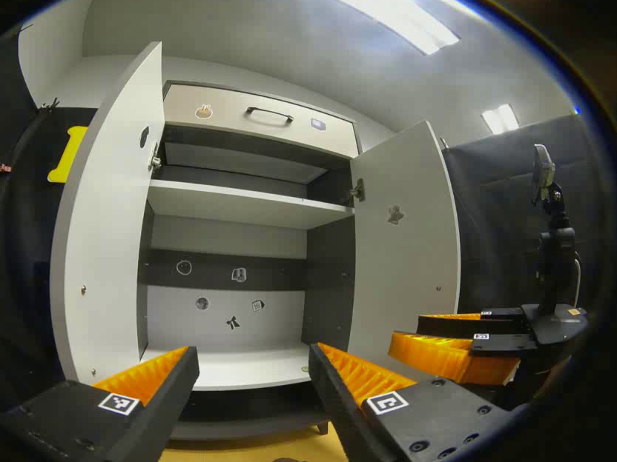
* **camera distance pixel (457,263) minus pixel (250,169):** -36.1 cm.
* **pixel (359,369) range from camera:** 10.8 cm.
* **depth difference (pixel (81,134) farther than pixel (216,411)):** 13.5 cm.
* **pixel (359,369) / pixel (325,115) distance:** 67.7 cm.
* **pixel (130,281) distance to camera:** 28.5 cm.
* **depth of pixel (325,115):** 60.6 cm.
